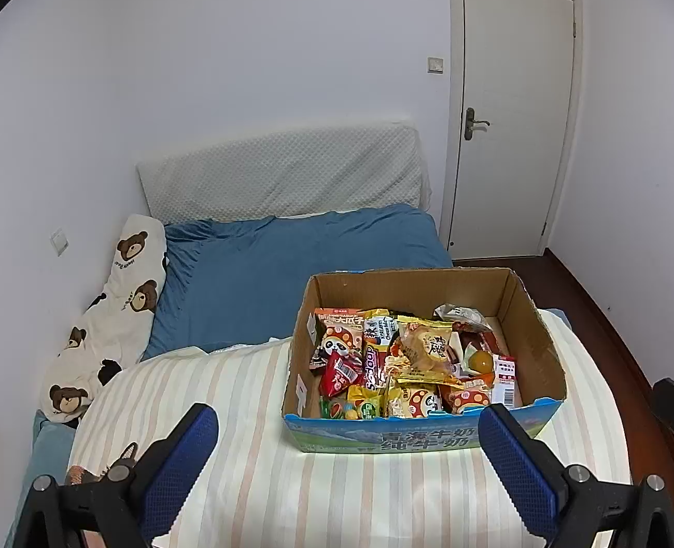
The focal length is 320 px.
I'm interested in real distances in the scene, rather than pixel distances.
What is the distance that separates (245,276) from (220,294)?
0.444 ft

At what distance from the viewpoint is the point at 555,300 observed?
5.609 ft

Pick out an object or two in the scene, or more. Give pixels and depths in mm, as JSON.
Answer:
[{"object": "open cardboard box", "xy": [535, 322], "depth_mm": 389}, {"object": "blue sheet", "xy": [291, 270], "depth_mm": 1292}, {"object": "white headboard cushion", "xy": [281, 172], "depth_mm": 1584}, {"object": "bear-print pillow", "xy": [110, 316], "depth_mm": 1006}, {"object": "striped blanket", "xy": [343, 488], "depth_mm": 332}]

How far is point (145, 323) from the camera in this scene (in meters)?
1.046

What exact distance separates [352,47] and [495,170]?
108.9cm

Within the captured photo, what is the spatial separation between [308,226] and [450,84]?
108.7cm

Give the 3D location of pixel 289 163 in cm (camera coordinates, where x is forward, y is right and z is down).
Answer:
(156.9, -24.8, -57.6)

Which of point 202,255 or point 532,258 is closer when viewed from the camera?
point 202,255

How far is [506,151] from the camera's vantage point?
1.633m

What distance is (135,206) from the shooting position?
1.484m

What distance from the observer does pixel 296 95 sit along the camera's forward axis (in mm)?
1424

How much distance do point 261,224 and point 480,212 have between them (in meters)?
1.343

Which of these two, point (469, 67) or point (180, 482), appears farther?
point (469, 67)

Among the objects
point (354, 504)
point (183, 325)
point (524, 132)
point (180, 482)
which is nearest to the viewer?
point (180, 482)

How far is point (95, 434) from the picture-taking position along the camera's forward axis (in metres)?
0.381

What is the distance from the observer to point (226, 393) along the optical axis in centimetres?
44.2

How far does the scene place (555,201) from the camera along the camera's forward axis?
181.9 cm

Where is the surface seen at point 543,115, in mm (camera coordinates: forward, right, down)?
(1473, 1230, -1012)
